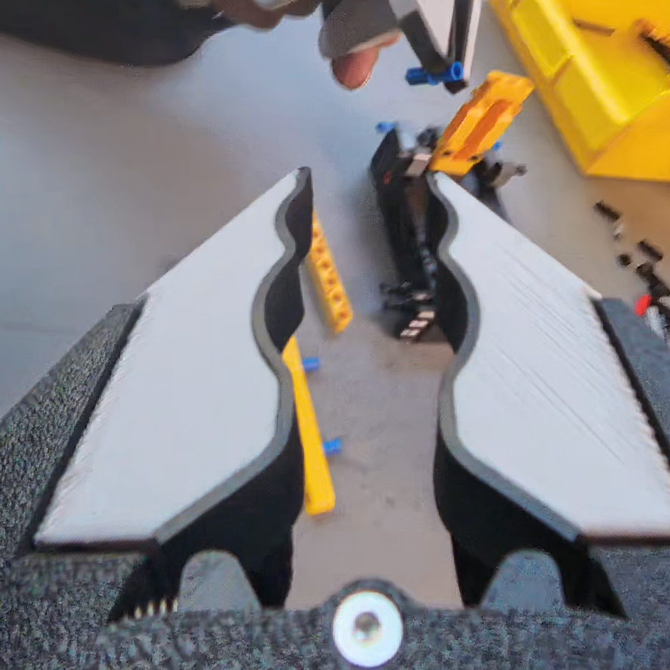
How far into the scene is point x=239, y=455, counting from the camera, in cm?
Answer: 7.5 cm
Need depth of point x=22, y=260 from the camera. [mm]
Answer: 222 mm
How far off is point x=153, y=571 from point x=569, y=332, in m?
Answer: 0.061 m
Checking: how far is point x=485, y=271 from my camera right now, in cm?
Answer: 10.0 cm
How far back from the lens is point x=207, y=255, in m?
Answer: 0.106 m
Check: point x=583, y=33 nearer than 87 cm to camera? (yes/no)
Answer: Yes
